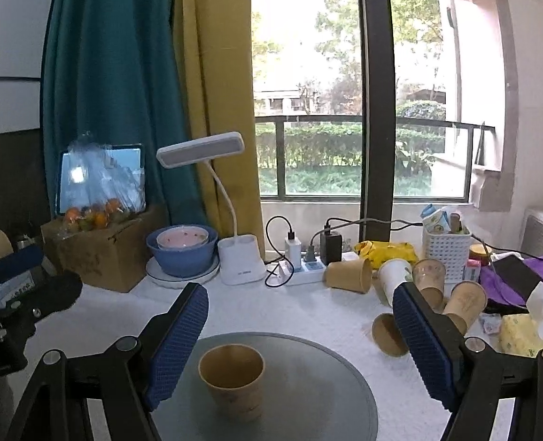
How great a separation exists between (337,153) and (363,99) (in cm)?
140.7

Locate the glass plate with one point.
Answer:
(304, 426)

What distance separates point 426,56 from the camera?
5.712ft

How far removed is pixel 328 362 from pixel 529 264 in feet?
1.538

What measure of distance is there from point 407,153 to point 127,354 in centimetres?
229.2

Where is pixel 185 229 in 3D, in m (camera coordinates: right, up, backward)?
(-0.210, -0.024, -0.688)

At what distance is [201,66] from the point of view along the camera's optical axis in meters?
0.529

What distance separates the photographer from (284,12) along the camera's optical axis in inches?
62.40

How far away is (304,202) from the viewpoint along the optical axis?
2.146 metres

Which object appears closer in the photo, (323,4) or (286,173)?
(323,4)

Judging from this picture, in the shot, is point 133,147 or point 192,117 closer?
point 192,117

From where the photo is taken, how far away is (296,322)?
0.480 m

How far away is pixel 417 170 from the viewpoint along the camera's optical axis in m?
2.051

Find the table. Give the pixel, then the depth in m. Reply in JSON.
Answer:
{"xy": [304, 313], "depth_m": 0.505}

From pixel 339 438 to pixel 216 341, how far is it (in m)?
0.249

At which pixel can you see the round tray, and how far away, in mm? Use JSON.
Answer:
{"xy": [328, 412], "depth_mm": 293}

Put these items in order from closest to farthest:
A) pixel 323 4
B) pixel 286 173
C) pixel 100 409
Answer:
pixel 100 409
pixel 323 4
pixel 286 173

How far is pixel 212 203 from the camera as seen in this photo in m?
0.658

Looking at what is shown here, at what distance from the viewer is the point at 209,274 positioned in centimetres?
61.1

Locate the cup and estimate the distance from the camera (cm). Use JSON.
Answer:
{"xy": [232, 380], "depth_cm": 31.8}

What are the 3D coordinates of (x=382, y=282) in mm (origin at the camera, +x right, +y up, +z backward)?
(209, -120, -518)

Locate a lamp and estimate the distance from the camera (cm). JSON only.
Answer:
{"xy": [242, 261], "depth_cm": 64.4}
